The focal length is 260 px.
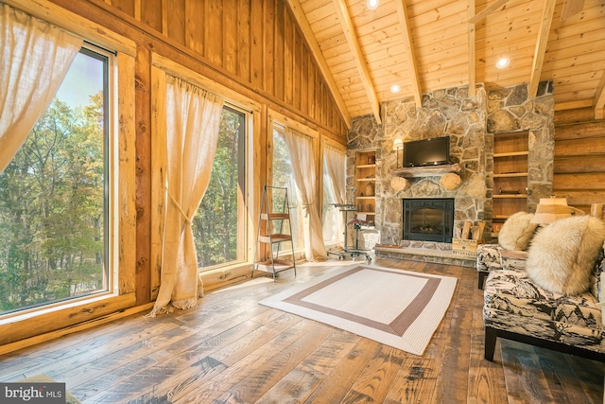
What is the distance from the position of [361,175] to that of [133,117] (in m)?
4.94

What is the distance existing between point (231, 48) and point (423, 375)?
12.5ft

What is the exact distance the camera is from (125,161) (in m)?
2.27

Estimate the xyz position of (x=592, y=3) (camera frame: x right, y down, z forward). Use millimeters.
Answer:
(3857, -2642, 3396)

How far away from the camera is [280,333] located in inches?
79.4

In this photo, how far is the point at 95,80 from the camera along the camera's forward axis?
222cm

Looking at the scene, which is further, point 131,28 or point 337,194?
point 337,194

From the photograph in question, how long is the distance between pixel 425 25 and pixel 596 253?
3.94 m

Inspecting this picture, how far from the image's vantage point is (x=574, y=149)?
4.54 m

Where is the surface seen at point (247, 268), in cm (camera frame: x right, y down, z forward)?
(-76, 90, 349)

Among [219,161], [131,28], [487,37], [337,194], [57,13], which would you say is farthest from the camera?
[337,194]

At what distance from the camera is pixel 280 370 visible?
1569 millimetres

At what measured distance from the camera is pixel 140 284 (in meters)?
2.39

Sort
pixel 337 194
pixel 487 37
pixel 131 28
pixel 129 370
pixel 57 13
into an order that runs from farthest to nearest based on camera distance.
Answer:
1. pixel 337 194
2. pixel 487 37
3. pixel 131 28
4. pixel 57 13
5. pixel 129 370

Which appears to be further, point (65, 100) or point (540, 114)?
point (540, 114)

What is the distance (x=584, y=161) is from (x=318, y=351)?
19.1 feet

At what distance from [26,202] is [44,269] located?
529 millimetres

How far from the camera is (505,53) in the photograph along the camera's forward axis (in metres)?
4.14

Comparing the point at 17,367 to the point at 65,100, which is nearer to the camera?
the point at 17,367

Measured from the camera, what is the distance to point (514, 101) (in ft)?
14.9

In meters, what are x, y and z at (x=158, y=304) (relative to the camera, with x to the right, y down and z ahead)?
(-1.33, 0.94, 2.35)

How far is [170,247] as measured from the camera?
254 centimetres

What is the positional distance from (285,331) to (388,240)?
3.81 m
